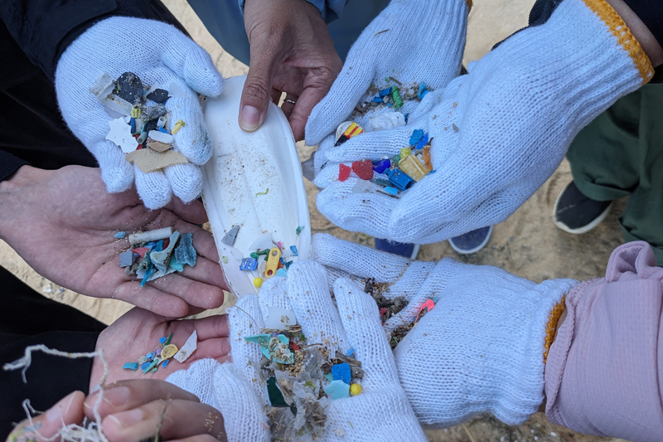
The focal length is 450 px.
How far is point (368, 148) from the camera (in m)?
0.407
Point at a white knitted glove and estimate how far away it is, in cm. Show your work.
Location: (460, 331)
Opposite edges: (321, 234), (542, 393)
Apparent size = sqrt((542 - 321)^2 + (393 - 234)^2) = 272 px
Actual size: about 20.0 cm
Distance from the camera = focal length * actual size / apparent size = 450 * 20.0 / 272 = 33.1 cm
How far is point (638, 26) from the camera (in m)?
0.317
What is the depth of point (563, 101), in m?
0.332
